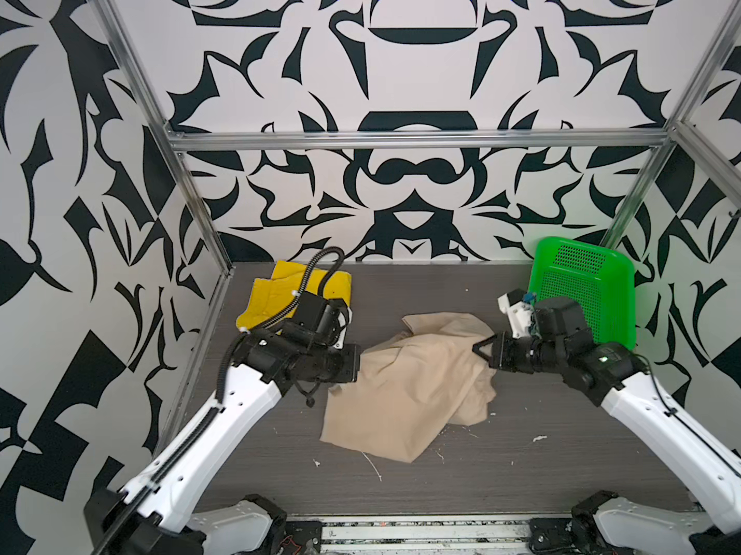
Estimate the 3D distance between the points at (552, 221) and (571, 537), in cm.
82.9
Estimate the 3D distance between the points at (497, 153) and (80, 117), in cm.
88.3
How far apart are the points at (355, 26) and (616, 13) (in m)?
0.517
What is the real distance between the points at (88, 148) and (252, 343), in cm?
55.6
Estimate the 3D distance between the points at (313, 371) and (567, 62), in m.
0.831
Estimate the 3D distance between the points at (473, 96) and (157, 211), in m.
0.798
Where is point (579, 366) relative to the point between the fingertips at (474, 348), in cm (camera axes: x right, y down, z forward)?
10.1, -0.1, -22.1
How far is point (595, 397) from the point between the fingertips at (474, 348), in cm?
26.2
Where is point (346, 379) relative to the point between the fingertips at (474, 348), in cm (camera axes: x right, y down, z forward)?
-23.7, 3.9, -11.0
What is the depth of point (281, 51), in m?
0.822
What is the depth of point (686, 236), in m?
0.917
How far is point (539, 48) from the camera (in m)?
0.826
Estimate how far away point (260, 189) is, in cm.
109.2
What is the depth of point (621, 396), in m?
0.499
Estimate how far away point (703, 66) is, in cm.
83.3
